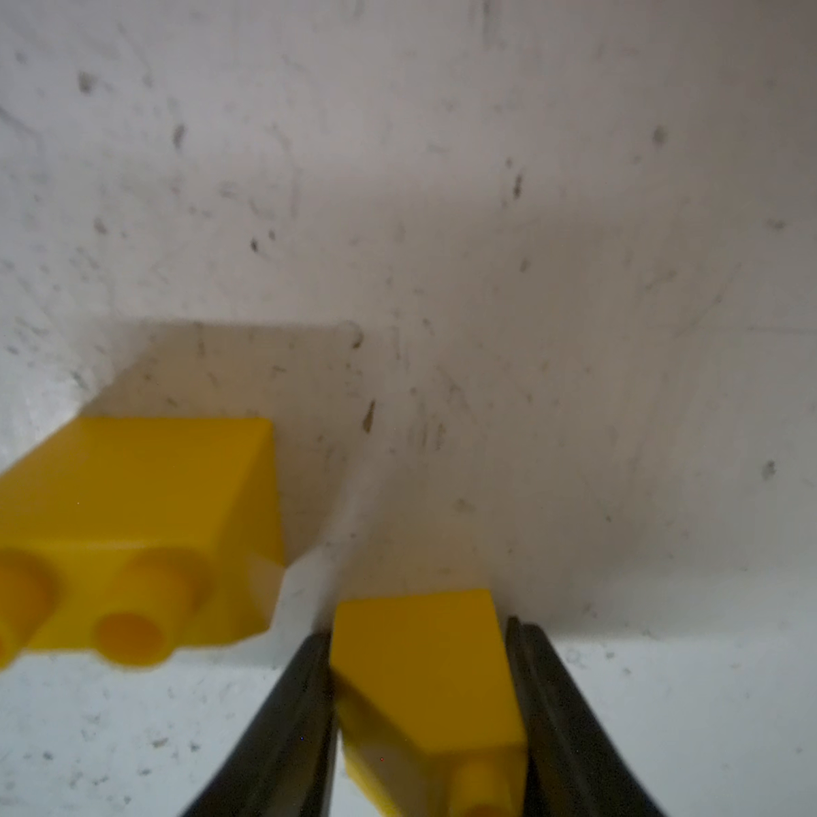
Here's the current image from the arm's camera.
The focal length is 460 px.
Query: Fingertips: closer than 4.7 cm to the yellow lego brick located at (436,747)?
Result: yes
